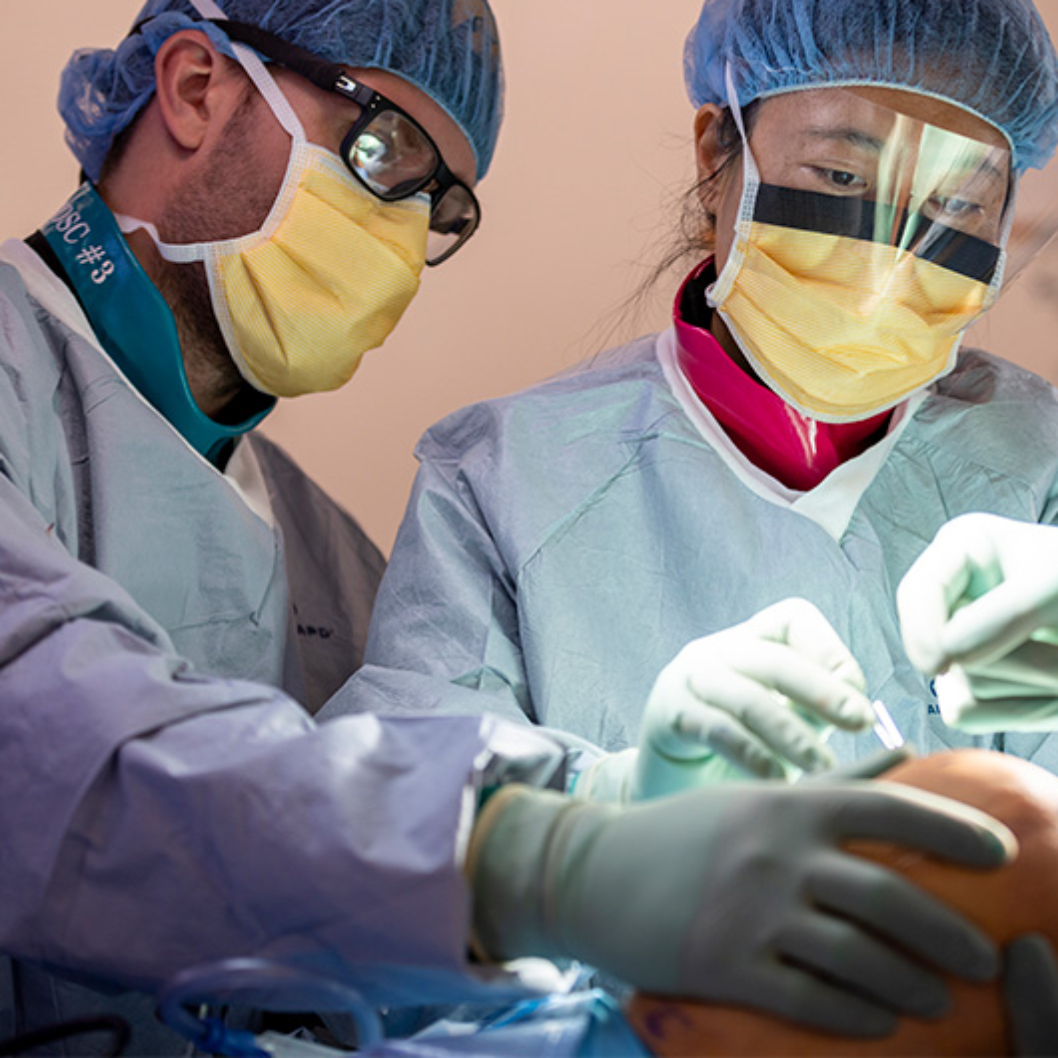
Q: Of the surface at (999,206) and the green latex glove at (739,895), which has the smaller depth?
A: The green latex glove at (739,895) is closer.
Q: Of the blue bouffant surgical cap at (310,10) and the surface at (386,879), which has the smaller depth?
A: The surface at (386,879) is closer.
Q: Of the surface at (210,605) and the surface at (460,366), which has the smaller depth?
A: The surface at (210,605) is closer.
